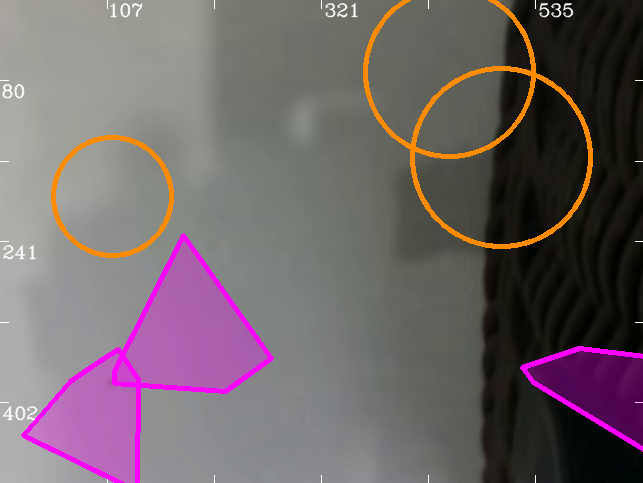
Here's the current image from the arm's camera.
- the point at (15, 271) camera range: 0.17 meters
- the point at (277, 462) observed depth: 0.19 meters
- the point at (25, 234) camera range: 0.17 meters
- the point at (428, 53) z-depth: 0.17 meters
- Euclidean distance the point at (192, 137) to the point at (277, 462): 0.09 meters
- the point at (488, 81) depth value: 0.17 meters
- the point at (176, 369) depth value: 0.18 meters
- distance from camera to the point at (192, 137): 0.17 meters
